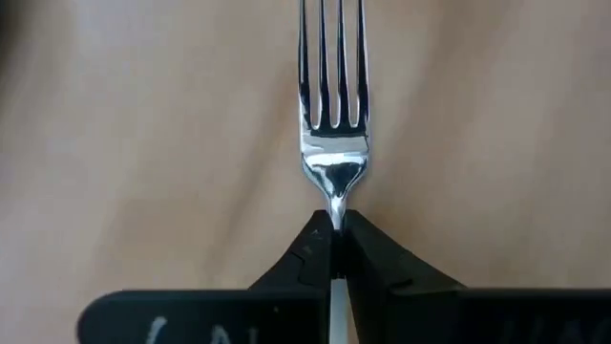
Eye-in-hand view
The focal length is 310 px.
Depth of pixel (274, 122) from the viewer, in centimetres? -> Depth: 13.2cm.
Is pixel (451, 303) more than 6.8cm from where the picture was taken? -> no
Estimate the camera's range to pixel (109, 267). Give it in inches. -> Pixel (109, 267) sits about 5.5in away.
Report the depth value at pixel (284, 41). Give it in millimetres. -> Roughly 135mm.
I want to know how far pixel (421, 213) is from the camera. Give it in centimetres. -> About 11.5cm from the camera.
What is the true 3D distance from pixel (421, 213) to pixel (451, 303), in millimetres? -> Looks like 82mm.
